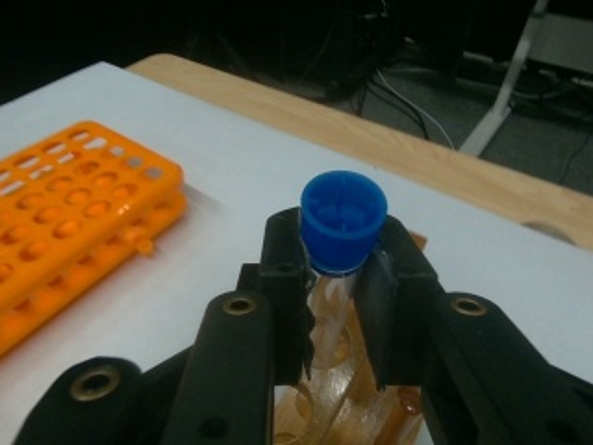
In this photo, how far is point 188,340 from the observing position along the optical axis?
0.25 meters

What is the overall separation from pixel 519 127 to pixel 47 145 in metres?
1.68

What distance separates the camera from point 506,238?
12.32 inches

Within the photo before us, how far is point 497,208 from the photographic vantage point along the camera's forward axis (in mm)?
364

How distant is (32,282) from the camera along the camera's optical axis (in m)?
0.23

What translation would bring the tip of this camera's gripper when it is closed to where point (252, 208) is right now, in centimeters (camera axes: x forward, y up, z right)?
(22.1, 1.8, -4.3)

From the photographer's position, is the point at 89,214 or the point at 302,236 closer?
the point at 302,236

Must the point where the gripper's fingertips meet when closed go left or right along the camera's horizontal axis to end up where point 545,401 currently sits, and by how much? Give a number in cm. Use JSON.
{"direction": "right", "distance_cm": 2.4}

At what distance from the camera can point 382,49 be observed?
5.959 ft

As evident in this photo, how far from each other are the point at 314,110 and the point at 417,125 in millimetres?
1222

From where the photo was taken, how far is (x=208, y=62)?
148.9 centimetres

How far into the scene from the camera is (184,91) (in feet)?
1.67

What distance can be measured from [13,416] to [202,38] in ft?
4.87

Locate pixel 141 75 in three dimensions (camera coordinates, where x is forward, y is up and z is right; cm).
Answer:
(54.2, 20.1, -21.1)

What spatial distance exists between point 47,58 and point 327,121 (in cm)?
98.8

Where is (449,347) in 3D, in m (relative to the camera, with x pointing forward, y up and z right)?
(0.063, -0.020, 0.024)

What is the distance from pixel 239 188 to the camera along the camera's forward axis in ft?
1.15

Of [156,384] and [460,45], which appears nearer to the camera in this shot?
[156,384]

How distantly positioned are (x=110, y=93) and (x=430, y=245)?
0.40 metres

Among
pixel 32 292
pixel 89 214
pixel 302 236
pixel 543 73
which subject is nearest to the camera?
pixel 302 236

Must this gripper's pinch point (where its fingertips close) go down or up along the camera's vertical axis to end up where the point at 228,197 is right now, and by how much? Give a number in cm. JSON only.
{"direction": "up", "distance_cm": 2.8}

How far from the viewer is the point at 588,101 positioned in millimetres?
1709

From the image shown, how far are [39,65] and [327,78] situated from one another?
3.144 feet

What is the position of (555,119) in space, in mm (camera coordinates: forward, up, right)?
(1615, 412, 1033)

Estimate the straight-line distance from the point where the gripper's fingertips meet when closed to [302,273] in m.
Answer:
0.04

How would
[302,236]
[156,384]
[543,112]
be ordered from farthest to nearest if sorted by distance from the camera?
[543,112] → [302,236] → [156,384]
